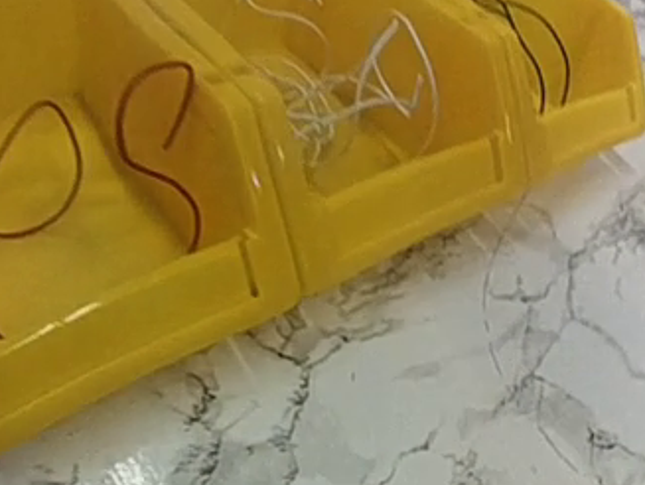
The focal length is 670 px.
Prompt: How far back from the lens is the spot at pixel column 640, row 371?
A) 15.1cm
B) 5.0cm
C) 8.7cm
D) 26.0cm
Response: D

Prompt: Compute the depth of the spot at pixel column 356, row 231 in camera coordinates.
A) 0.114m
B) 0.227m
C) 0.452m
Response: B

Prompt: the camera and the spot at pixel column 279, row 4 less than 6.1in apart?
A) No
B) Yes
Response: A

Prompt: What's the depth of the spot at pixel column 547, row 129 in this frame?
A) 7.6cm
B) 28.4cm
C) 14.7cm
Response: B

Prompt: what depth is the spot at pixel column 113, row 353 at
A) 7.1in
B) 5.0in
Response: A

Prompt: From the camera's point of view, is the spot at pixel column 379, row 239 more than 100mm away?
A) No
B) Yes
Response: B

